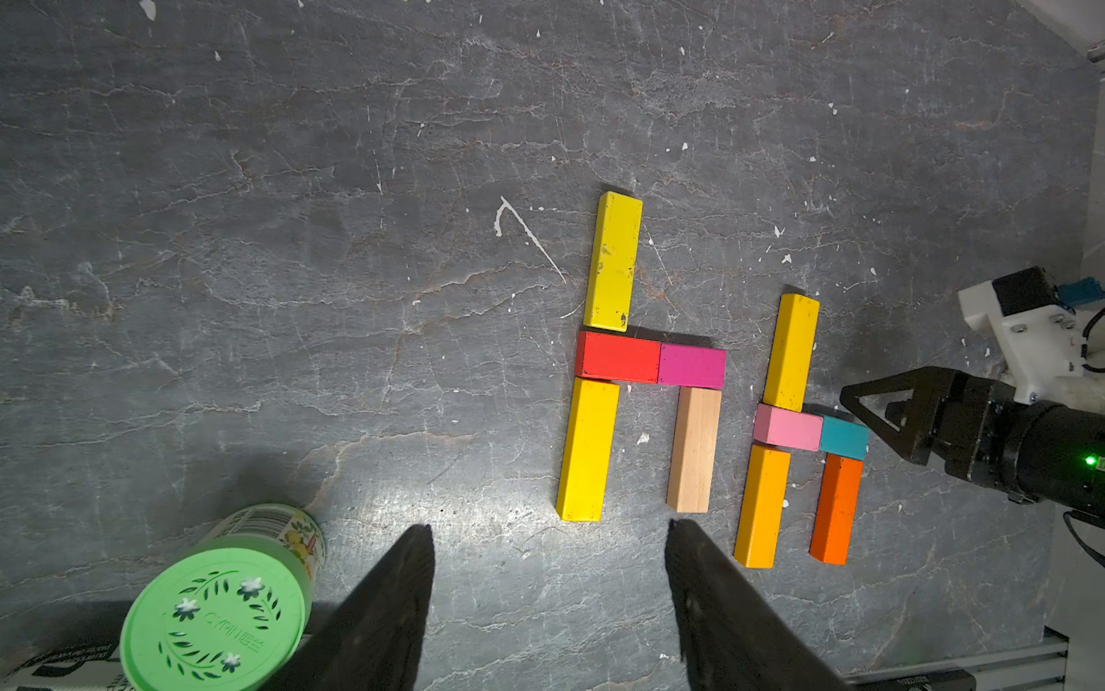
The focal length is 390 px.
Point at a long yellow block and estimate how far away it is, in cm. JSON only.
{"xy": [589, 442], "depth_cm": 26.6}
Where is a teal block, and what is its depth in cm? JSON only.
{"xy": [842, 435], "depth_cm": 34.3}
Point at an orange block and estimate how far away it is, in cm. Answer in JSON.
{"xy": [838, 500], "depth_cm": 34.3}
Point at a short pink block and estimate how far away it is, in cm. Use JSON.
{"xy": [784, 428], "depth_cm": 32.1}
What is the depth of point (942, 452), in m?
0.268
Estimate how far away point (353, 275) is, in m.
0.231
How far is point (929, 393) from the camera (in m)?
0.277
